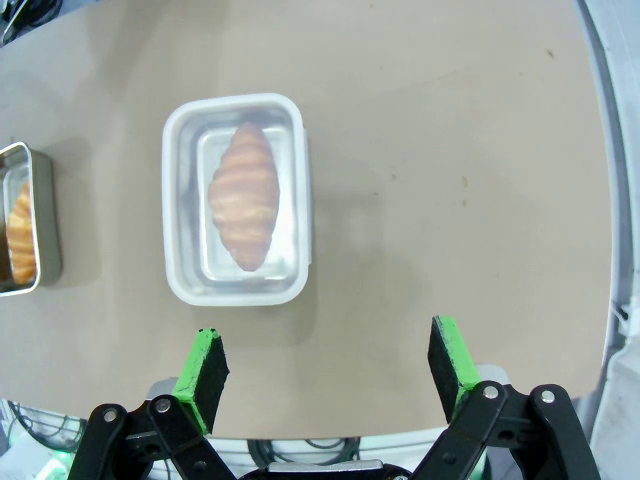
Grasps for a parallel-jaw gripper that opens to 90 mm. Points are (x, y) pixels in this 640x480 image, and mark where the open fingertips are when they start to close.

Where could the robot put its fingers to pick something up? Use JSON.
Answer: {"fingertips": [[205, 194], [289, 193]]}

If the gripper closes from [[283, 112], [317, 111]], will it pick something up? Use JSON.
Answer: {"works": false, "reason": "slips"}

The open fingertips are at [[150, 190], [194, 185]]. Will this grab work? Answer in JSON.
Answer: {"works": true}

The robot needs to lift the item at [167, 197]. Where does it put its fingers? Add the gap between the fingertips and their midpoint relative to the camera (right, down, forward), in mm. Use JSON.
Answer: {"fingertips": [[156, 200], [189, 198]], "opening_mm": 40, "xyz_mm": [-159, -51, 365]}

